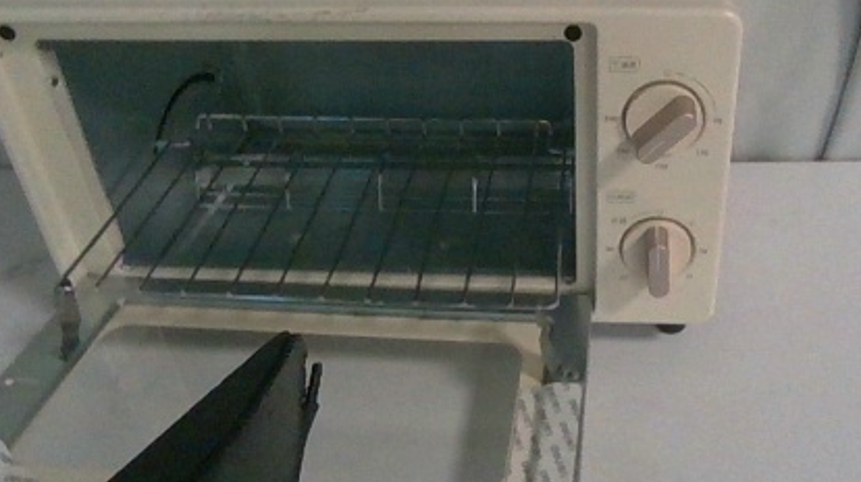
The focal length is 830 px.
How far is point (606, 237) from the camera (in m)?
0.41
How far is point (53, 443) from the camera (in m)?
0.41
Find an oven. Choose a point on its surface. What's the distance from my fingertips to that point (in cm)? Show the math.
Where the fingertips would meet: at (605, 341), depth ≈ 10.0 cm
Oven: at (416, 136), depth ≈ 57.2 cm
Ahead = object depth - fingertip depth = 57.2 - 10.0 = 47.2 cm
Right of the fingertips ≈ -9.3 cm
Down from the fingertips ≈ -3.6 cm
Straight-line distance = √(ahead² + right² + down²) = √(47.2² + (-9.3)² + (-3.6)²) = 48.2 cm
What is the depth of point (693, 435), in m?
0.41
